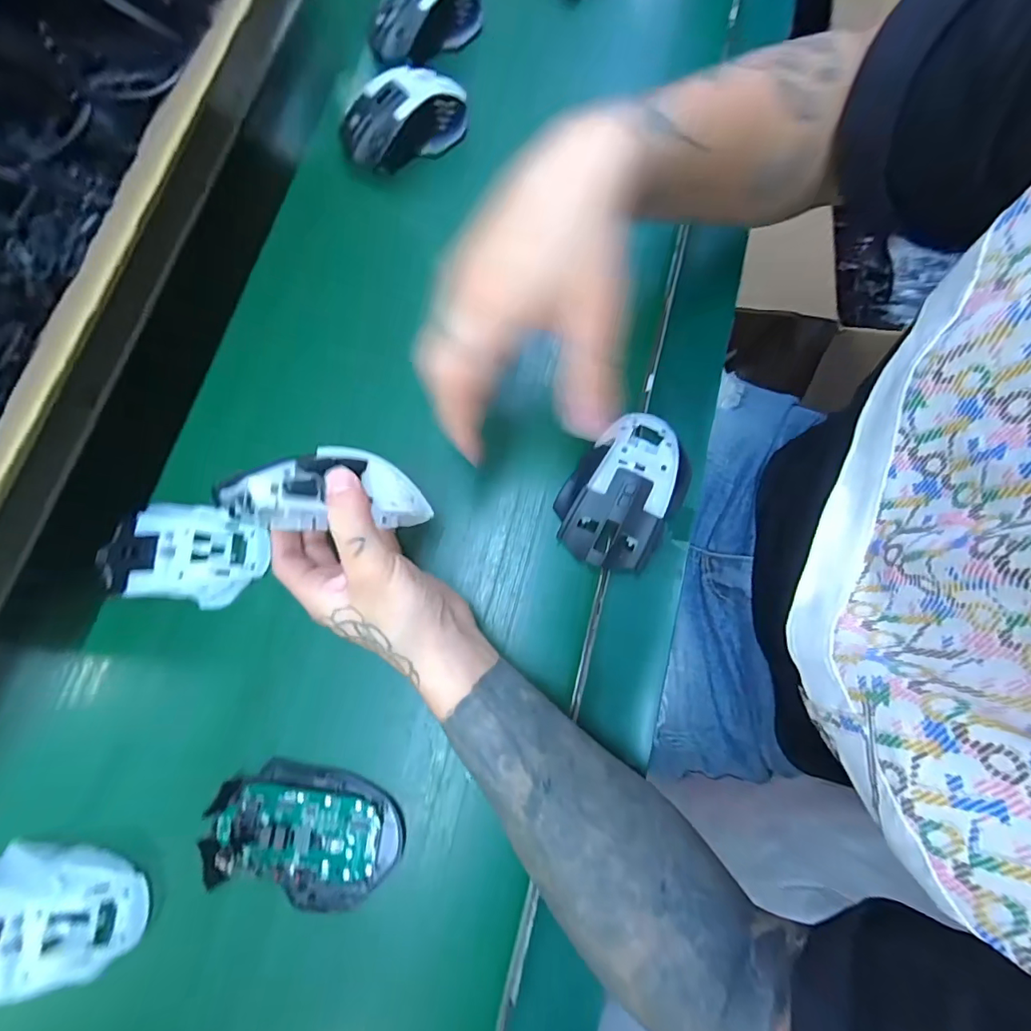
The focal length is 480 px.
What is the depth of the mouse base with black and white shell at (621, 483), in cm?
33.1
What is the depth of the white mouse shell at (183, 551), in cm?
32.4
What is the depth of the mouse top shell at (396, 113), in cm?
40.7
